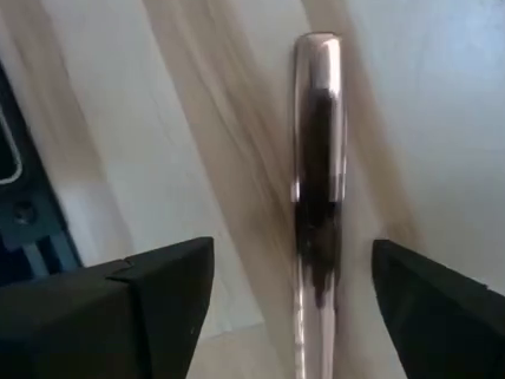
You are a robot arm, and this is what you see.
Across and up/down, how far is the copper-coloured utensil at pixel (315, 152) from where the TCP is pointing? Right by 4 millimeters / up by 30 millimeters.
